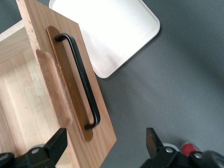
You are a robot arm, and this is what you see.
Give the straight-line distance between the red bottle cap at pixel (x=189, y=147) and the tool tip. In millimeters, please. 375 millimeters
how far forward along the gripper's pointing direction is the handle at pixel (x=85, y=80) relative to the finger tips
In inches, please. 2.6 inches
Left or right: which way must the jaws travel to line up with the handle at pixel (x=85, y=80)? Left
